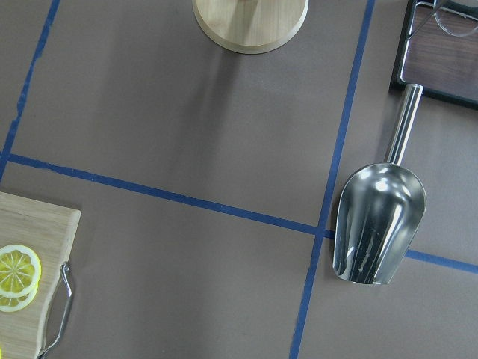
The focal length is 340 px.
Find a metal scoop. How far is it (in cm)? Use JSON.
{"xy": [382, 205], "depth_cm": 40.3}
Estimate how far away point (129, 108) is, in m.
0.432
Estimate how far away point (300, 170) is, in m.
0.436
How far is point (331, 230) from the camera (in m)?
0.431
